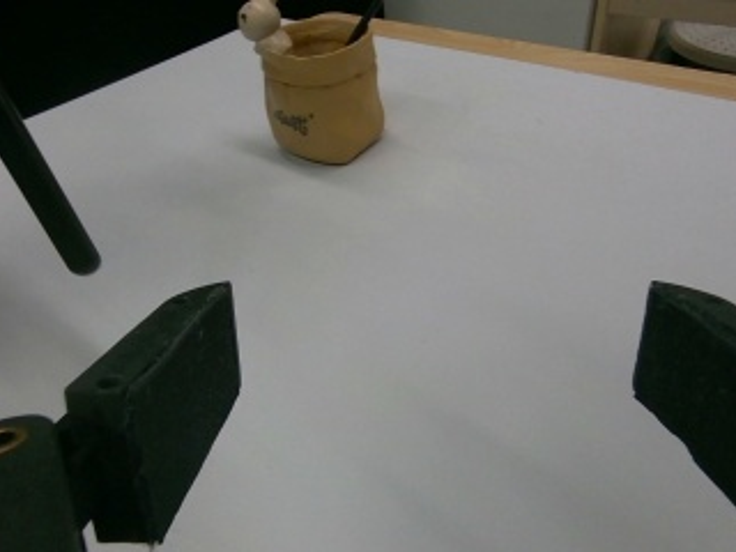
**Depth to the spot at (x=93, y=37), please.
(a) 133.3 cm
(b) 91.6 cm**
(b)

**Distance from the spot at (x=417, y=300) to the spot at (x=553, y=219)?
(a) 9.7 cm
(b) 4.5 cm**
(a)

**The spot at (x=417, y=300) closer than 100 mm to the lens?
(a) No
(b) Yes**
(a)

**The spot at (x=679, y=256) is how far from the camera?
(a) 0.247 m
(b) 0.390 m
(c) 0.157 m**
(a)

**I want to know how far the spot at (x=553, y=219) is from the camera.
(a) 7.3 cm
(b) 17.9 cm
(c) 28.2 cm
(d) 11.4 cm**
(c)

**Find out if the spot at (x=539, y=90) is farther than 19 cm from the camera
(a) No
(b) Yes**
(b)

